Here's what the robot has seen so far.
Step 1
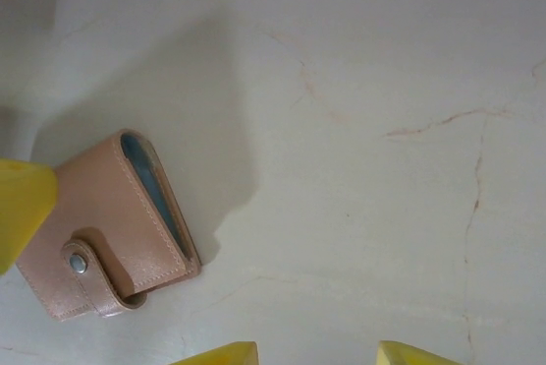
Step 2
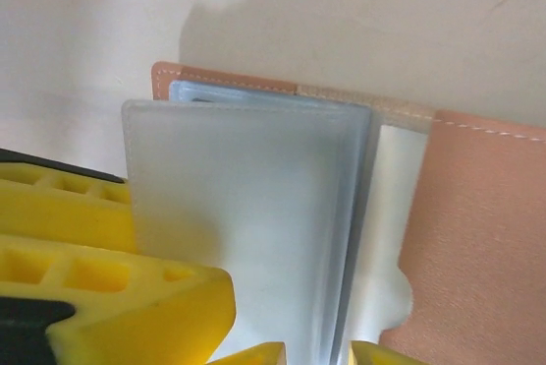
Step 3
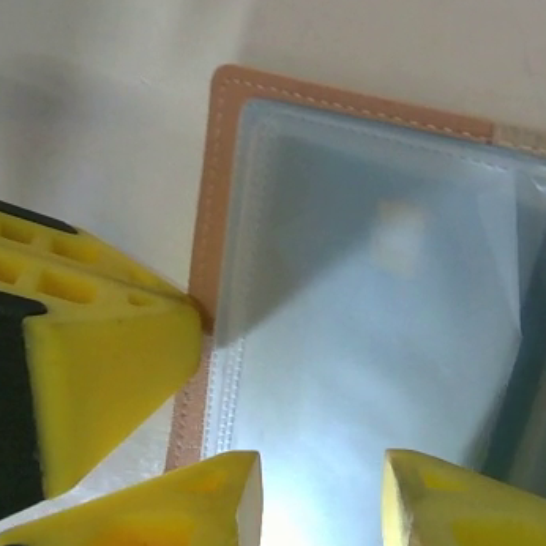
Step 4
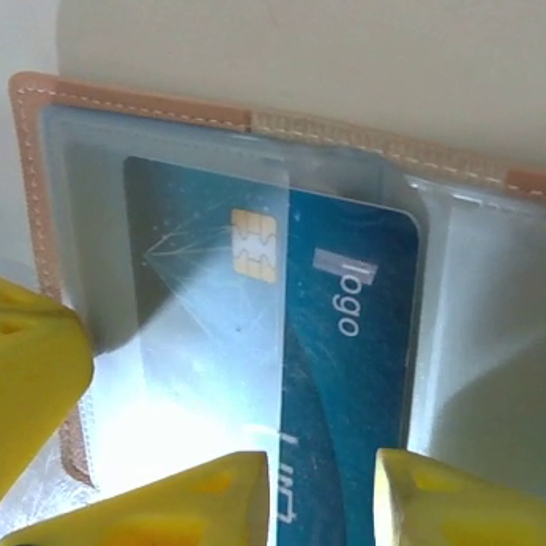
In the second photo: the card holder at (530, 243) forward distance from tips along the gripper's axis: 8 millimeters.
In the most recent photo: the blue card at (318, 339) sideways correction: Left by 1 millimeter.
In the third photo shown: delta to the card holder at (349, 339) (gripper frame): Right by 5 millimeters, up by 10 millimeters and forward by 24 millimeters.
